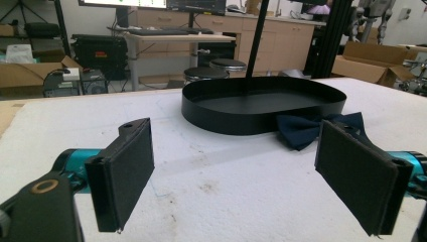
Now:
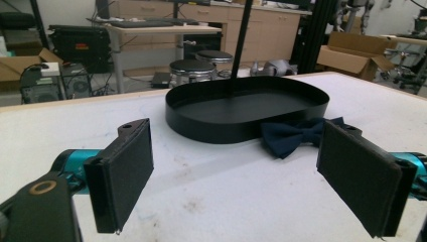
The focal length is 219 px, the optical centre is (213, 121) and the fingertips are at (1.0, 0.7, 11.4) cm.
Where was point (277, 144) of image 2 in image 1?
[293, 136]
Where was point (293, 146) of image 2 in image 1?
[310, 139]
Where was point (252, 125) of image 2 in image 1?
[267, 118]
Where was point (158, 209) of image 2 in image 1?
[174, 188]
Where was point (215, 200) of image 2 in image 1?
[230, 183]
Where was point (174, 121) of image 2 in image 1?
[190, 113]
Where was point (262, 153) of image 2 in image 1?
[278, 145]
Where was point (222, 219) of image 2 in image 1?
[238, 200]
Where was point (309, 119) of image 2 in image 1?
[325, 115]
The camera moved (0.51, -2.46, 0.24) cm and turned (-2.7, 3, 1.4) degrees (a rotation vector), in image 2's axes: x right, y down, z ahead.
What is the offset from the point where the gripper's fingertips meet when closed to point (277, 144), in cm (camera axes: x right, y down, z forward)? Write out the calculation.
In image 1: (293, 136)
Lens distortion: small
With the camera's turn undone = (293, 136) rotated by (2.7, -3, -1.4) degrees = (280, 124)
Parallax in y = 124 - 144 = -20 px
Pixels from centre = 124 - 121 = 3 px
Depth = (focal length * move down - pixels from centre * move ahead) / parallax = (219 * (-2.46) - 3 * 0.24) / (-20) = (-538.74 - 0.72) / (-20) = -539.46 / (-20) = 27.0 cm
Right of the camera = (x - centre x) * depth / focal length = (277 - 213) * 27.0 / 219 = 7.9 cm
Down from the camera = (y - centre y) * depth / focal length = (144 - 121) * 27.0 / 219 = 2.8 cm
Offset = (right, down, depth) - fingertips = (7.9, 2.8, 27.0) - (1.0, 0.7, 11.4) = (6.9, 2.1, 15.6) cm
Between the fingers? no
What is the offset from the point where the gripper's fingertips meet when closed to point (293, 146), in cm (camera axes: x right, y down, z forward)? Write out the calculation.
In image 1: (310, 139)
Lens distortion: small
With the camera's turn undone = (310, 139) rotated by (2.7, -3, -1.4) degrees = (297, 126)
Parallax in y = 126 - 146 = -20 px
Pixels from centre = 126 - 121 = 5 px
Depth = (focal length * move down - pixels from centre * move ahead) / parallax = (219 * (-2.46) - 5 * 0.24) / (-20) = (-538.74 - 1.2) / (-20) = -539.94 / (-20) = 27.0 cm
Right of the camera = (x - centre x) * depth / focal length = (293 - 213) * 27.0 / 219 = 9.9 cm
Down from the camera = (y - centre y) * depth / focal length = (146 - 121) * 27.0 / 219 = 3.1 cm
Offset = (right, down, depth) - fingertips = (9.9, 3.1, 27.0) - (1.0, 0.7, 11.4) = (8.9, 2.4, 15.6) cm
Between the fingers? no
